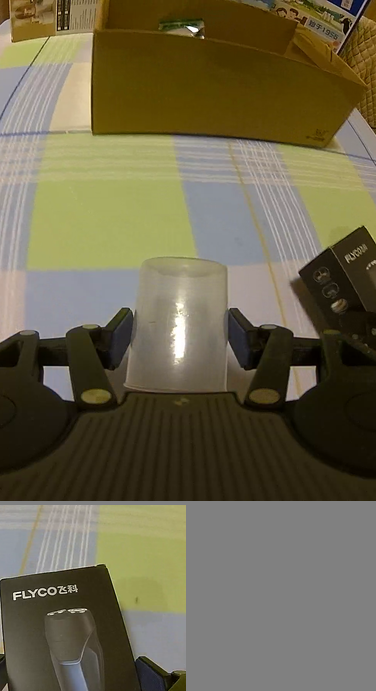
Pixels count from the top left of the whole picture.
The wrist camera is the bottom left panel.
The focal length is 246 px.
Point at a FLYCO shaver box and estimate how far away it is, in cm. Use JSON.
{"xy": [70, 653], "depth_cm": 11.9}
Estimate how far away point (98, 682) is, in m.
0.113
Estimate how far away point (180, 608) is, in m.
0.229
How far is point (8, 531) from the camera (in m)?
0.287
